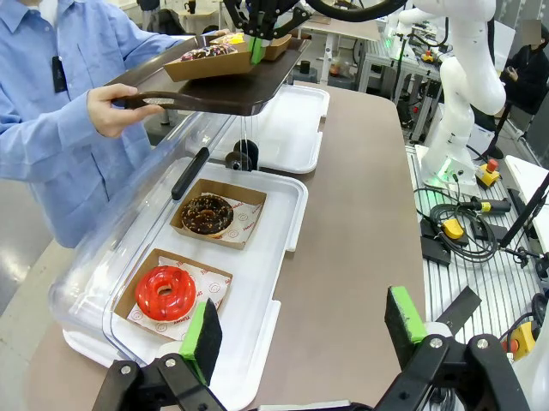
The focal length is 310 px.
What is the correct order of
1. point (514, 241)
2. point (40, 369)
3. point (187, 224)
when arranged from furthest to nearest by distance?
point (514, 241) → point (187, 224) → point (40, 369)

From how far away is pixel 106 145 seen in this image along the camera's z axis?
0.602m

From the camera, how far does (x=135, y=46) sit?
24.86 inches

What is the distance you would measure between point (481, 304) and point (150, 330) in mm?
787

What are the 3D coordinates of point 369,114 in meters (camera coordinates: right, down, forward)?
(0.392, -0.378, 1.118)

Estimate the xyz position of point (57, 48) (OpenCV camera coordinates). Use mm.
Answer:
(-407, -318, 445)

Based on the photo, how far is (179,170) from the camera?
660 millimetres

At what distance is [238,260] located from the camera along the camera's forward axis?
52.1 centimetres

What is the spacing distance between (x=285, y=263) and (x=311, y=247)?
7.3 cm

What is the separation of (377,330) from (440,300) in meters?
0.376

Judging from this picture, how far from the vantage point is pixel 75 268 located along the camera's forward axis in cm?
42.0

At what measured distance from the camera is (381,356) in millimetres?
438

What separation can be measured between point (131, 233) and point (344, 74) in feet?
8.929

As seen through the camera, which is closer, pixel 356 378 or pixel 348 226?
pixel 356 378

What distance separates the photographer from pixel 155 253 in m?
0.491

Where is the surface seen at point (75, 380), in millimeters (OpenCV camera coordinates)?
(-290, 256, 359)

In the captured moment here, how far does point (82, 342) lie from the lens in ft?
1.232

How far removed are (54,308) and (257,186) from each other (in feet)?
1.524

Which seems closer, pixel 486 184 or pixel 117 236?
pixel 117 236

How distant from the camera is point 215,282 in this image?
1.564 ft

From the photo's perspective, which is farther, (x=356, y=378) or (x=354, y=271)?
(x=354, y=271)

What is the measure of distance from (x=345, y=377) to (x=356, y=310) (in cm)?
12.6

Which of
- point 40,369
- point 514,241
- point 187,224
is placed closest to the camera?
point 40,369
